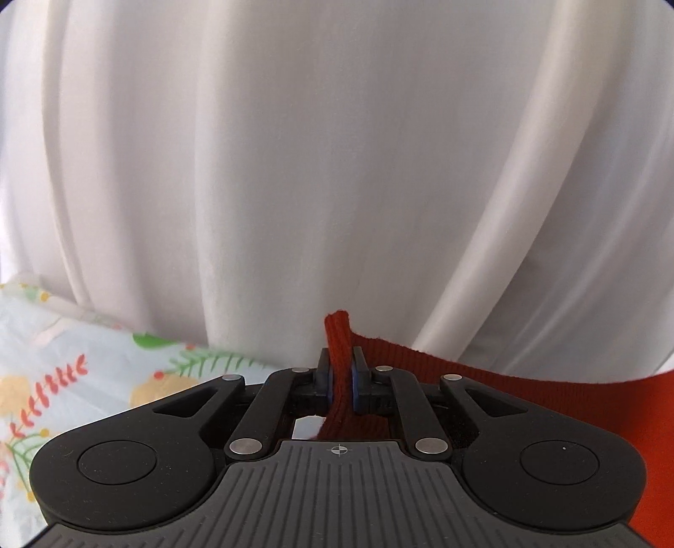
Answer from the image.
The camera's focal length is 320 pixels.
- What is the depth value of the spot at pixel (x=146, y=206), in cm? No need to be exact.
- Approximately 24 centimeters.
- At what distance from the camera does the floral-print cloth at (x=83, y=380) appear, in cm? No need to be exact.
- Approximately 21 centimeters.
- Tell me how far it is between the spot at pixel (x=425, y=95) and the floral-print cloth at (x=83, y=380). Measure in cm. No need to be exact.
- Approximately 36 centimeters.
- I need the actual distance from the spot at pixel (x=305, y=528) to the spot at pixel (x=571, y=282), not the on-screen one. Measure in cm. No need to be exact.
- Approximately 32 centimeters.
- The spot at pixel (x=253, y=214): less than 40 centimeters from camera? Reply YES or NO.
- YES.
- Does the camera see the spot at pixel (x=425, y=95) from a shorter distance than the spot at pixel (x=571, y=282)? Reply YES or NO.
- YES.
